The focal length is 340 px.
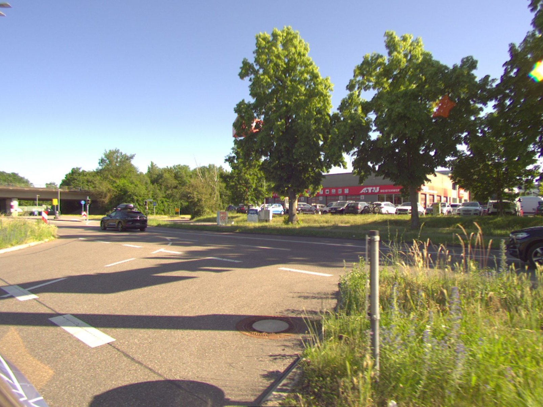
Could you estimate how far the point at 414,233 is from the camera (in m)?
20.9

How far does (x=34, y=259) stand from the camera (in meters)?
9.89

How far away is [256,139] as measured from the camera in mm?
29638

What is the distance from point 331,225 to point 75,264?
2394cm

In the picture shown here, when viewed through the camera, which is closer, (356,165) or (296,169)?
(356,165)

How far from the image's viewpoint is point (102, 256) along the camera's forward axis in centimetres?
1089

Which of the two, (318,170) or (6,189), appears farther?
(6,189)

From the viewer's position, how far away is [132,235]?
21.8 metres

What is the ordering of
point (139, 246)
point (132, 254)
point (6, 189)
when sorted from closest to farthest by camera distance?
point (132, 254) → point (139, 246) → point (6, 189)

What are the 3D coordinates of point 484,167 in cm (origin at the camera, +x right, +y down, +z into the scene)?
(1639, -268, 2577)

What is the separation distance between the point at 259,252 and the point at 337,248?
393 centimetres

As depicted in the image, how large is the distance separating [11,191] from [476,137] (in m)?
90.0

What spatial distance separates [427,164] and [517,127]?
17.8 ft

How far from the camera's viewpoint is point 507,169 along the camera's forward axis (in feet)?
80.4

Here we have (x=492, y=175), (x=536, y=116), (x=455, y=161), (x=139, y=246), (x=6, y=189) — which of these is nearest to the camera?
(x=139, y=246)

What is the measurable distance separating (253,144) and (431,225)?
16.6 meters

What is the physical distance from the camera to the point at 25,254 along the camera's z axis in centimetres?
1112

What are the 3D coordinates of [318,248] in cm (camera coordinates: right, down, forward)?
(202, 185, 1441)

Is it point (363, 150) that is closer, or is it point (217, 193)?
point (363, 150)

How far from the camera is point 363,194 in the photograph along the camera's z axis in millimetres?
60454

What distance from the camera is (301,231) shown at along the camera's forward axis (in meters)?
23.0

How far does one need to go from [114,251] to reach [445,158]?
1999 cm

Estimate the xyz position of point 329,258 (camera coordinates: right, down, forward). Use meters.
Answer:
(1.87, 1.73, 10.86)
